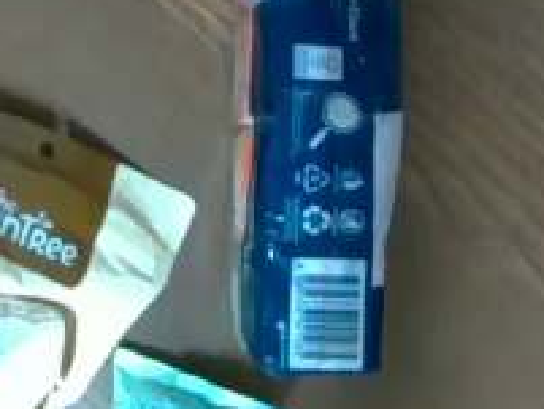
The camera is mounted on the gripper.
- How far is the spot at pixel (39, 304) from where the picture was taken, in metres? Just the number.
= 0.39
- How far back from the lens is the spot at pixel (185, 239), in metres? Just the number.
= 0.43
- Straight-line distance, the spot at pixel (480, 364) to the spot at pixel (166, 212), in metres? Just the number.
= 0.18
